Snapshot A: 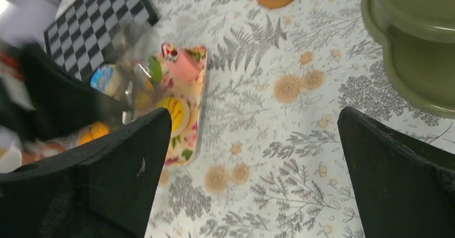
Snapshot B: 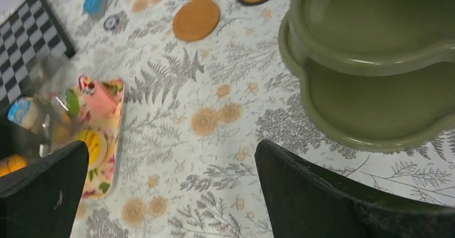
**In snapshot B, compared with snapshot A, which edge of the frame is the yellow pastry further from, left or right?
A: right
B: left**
A

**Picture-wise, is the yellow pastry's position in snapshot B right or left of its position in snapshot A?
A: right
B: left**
B

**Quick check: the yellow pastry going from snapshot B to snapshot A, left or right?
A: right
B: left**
A

